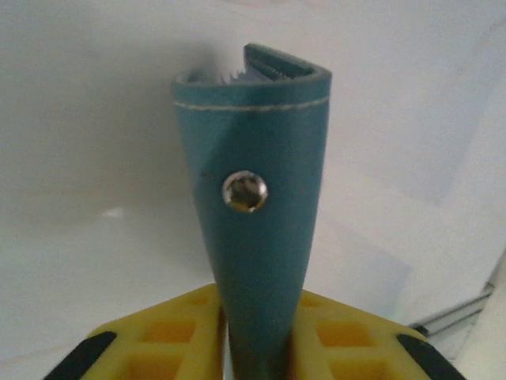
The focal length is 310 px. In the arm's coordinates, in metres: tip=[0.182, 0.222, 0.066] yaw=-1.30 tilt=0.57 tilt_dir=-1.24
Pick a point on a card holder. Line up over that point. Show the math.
Card holder: pixel (257, 206)
Spot straight below the gripper: (191, 226)
Gap right in the picture ~ -0.013 m (measured parallel to the ground, though from here the point appears right of the landing spot)
Gap up in the picture ~ 0.045 m
Picture right, in the arm's axes = (cos(yaw), sin(yaw)) = (cos(-1.30), sin(-1.30)) = (0.267, -0.964)
Picture up, in the arm's axes = (-sin(yaw), cos(yaw)) = (0.964, 0.267)
Move = gap right * picture right + gap up * picture up = -0.013 * (0.267, -0.964) + 0.045 * (0.964, 0.267) = (0.040, 0.025) m
Target = tip + move = (0.182, 0.222) + (0.040, 0.025) = (0.222, 0.247) m
Distance to move = sqrt(0.040**2 + 0.025**2) = 0.047 m
Lined up before the move (within 0.02 m)? 0.047 >= 0.02, so no
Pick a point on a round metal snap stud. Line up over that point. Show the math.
Round metal snap stud: pixel (243, 190)
Spot straight below the gripper: (191, 226)
Gap right in the picture ~ -0.015 m (measured parallel to the ground, though from here the point appears right of the landing spot)
Gap up in the picture ~ 0.049 m
Picture right, in the arm's axes = (cos(yaw), sin(yaw)) = (cos(-1.30), sin(-1.30)) = (0.267, -0.964)
Picture up, in the arm's axes = (-sin(yaw), cos(yaw)) = (0.964, 0.267)
Move = gap right * picture right + gap up * picture up = -0.015 * (0.267, -0.964) + 0.049 * (0.964, 0.267) = (0.043, 0.028) m
Target = tip + move = (0.182, 0.222) + (0.043, 0.028) = (0.225, 0.250) m
Distance to move = sqrt(0.043**2 + 0.028**2) = 0.051 m
Lined up before the move (within 0.02 m)? 0.051 >= 0.02, so no
